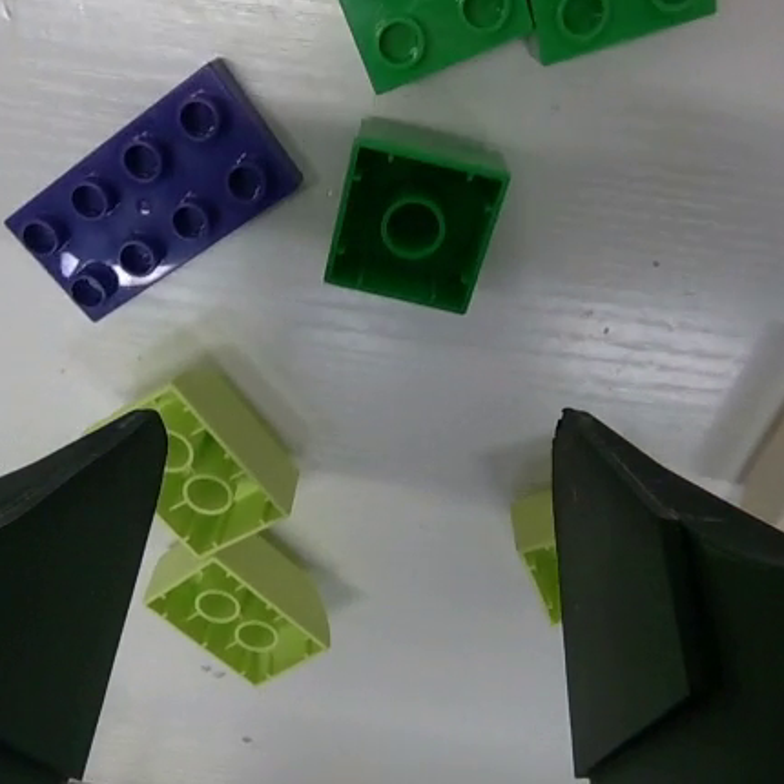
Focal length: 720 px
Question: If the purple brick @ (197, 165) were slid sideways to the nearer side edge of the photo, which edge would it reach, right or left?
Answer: Left.

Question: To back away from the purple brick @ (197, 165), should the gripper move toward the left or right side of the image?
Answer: Right.

